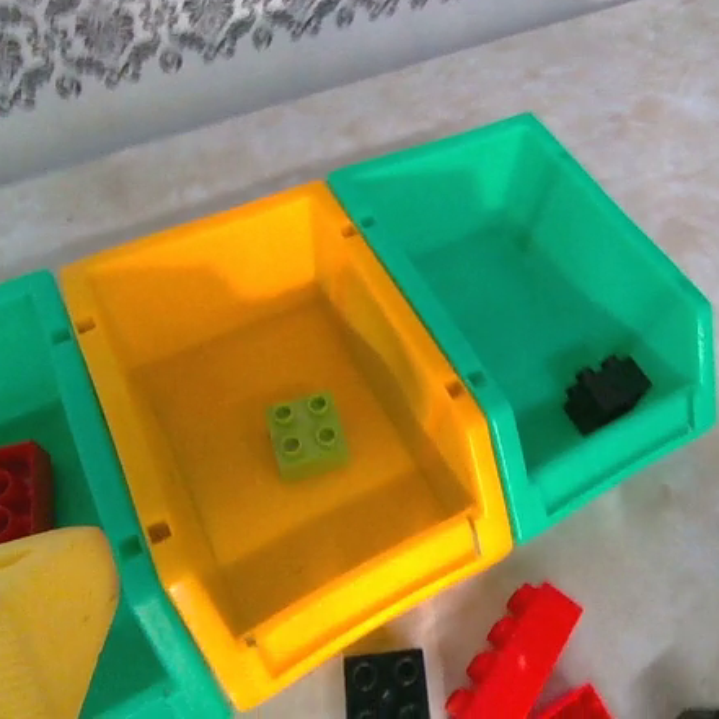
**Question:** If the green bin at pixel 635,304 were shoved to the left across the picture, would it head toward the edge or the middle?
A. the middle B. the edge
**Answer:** A

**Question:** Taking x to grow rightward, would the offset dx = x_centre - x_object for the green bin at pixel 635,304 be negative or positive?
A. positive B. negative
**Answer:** B

